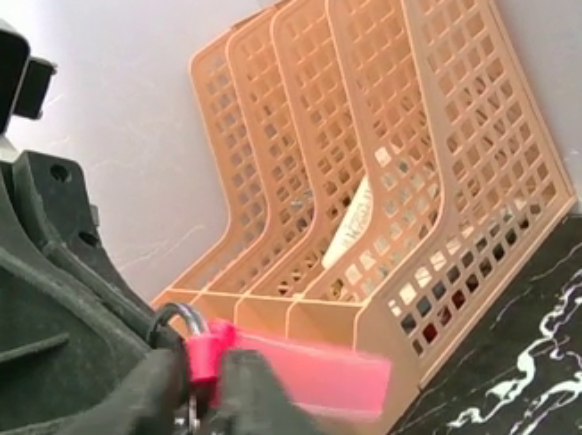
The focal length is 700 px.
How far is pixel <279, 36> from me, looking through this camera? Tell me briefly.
Close to 671 millimeters.
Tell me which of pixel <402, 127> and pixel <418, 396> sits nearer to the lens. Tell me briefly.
Pixel <418, 396>, it seems.
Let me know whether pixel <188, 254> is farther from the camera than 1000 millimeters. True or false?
False
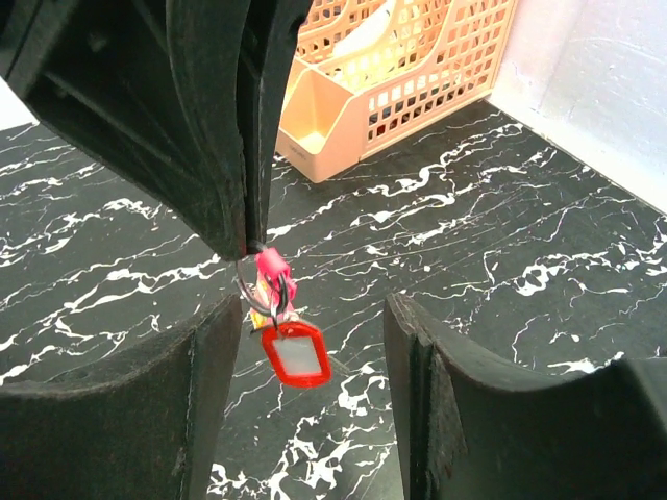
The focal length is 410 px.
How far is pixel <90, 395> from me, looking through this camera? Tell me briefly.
Close to 53 millimeters.
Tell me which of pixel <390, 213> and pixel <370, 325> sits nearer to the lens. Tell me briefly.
Pixel <370, 325>, it seems.
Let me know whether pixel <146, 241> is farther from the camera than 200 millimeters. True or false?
True
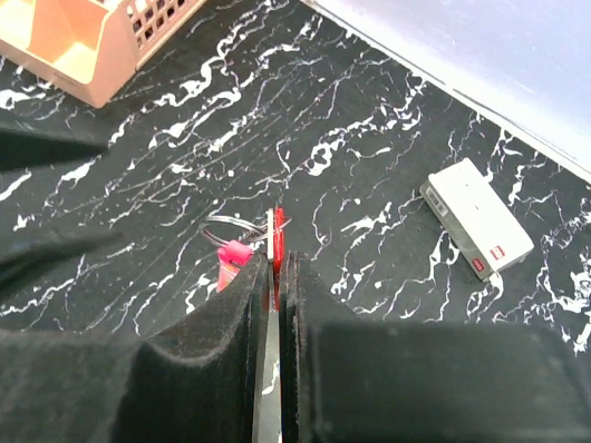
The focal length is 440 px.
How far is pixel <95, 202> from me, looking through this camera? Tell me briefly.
Close to 437 millimeters.
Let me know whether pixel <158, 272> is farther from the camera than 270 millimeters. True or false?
True
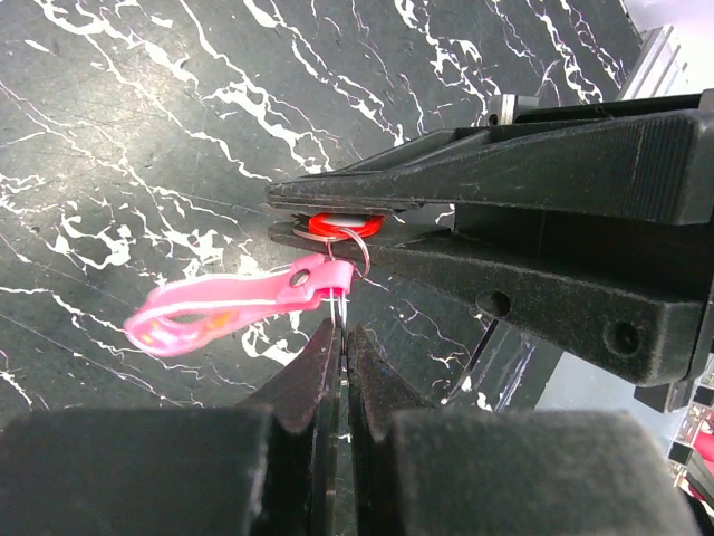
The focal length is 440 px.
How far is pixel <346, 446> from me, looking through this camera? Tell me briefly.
Close to 371 millimeters.
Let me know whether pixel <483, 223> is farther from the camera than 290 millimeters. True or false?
False
